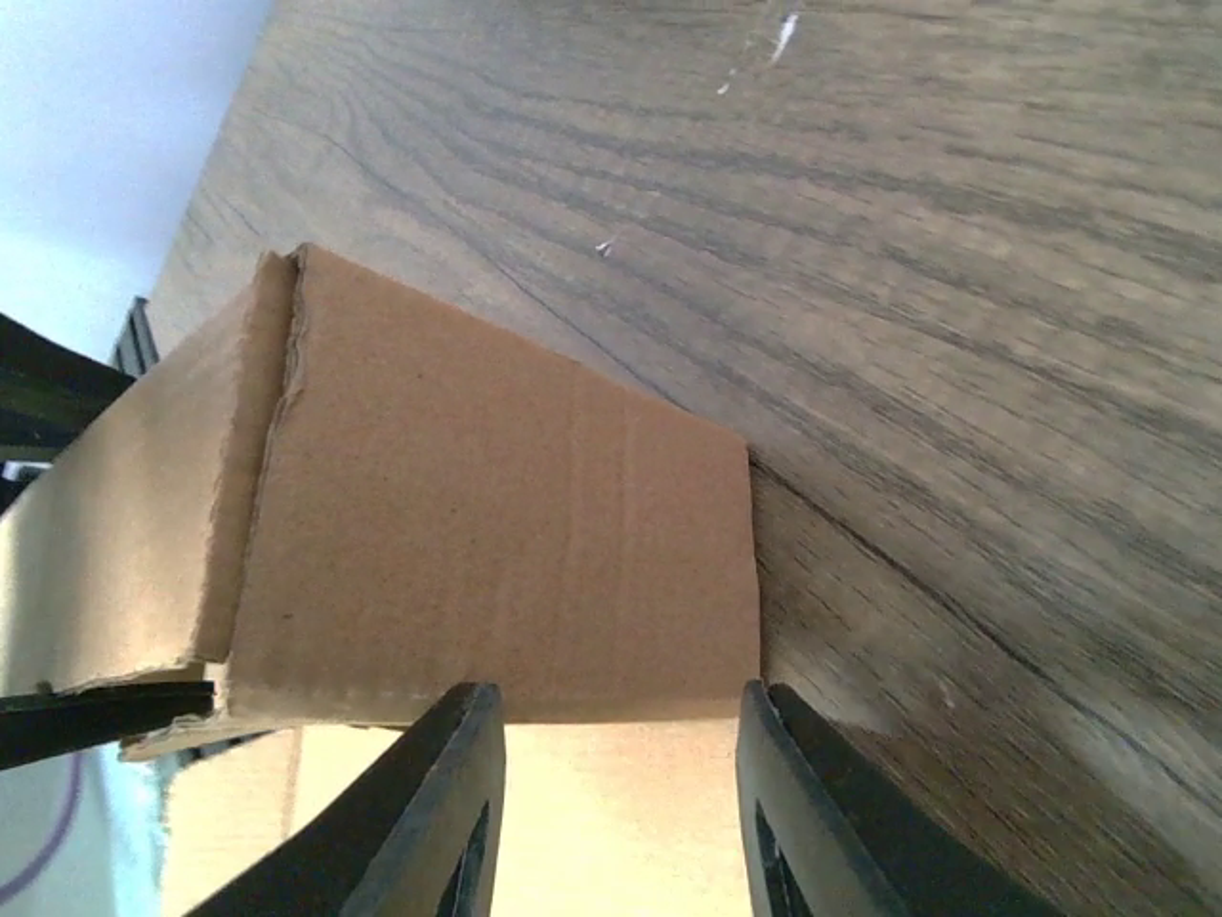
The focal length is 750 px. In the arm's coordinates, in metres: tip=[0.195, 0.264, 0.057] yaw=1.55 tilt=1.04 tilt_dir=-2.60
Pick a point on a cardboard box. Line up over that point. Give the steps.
Cardboard box: pixel (363, 501)
Where the gripper would land: (801, 735)
Error right in the image ≈ -0.007 m
Error up in the image ≈ 0.023 m
Image right, in the arm's axes = (cos(yaw), sin(yaw)) = (cos(1.55), sin(1.55)) = (0.021, 1.000)
Image up, in the arm's axes = (-sin(yaw), cos(yaw)) = (-1.000, 0.021)
Move = error right × image right + error up × image up = -0.007 × (0.021, 1.000) + 0.023 × (-1.000, 0.021) = (-0.023, -0.007) m
Goal = tip + move = (0.195, 0.264) + (-0.023, -0.007) = (0.172, 0.257) m
Length of the move = √((-0.023)² + (-0.007)²) = 0.024 m
Already lined up (within 0.02 m)? 0.024 ≥ 0.02, so no
